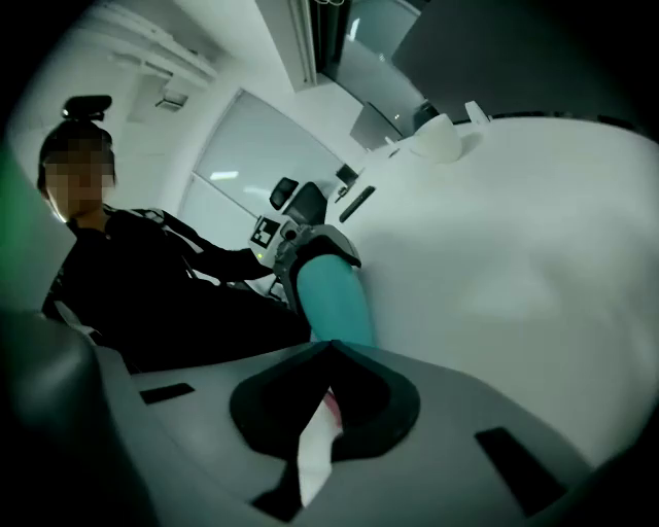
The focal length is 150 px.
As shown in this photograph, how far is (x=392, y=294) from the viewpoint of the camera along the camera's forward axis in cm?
19.6

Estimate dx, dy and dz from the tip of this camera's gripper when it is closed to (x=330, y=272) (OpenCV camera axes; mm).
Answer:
(5, -45, 75)

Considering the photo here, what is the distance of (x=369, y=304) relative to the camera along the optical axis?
221mm

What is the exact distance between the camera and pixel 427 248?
0.620 feet

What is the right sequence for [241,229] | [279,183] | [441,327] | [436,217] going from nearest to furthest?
[441,327] → [436,217] → [279,183] → [241,229]

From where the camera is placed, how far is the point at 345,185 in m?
0.983

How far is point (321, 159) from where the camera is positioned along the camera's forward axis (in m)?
1.489

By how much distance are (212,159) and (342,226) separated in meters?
1.977

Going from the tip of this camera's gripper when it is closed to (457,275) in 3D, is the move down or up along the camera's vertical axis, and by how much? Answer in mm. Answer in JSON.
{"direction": "up", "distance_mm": 43}

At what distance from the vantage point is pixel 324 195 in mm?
1694

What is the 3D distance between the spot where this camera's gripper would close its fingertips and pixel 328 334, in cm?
4.7

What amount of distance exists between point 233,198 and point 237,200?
60 millimetres

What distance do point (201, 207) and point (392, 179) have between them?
2297mm

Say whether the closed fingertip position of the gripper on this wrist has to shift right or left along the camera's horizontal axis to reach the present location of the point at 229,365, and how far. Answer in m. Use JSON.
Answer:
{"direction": "left", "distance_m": 0.043}

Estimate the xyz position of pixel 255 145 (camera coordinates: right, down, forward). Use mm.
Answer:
(-821, -1303, 1350)

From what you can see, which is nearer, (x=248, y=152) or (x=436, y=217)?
(x=436, y=217)

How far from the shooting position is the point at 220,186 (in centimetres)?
153.9

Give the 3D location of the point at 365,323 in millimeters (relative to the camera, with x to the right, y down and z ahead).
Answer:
(35, 60, 153)

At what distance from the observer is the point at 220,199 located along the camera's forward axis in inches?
63.68

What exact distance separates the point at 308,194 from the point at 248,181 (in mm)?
815

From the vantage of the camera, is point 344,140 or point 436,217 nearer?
point 436,217

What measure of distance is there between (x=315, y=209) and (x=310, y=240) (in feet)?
4.149

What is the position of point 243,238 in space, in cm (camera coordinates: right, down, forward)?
(-118.1, -36.4, 191.6)

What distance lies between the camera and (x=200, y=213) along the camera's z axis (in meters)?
1.664

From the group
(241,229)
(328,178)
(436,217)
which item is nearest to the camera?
(436,217)

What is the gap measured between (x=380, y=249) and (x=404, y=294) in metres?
0.116
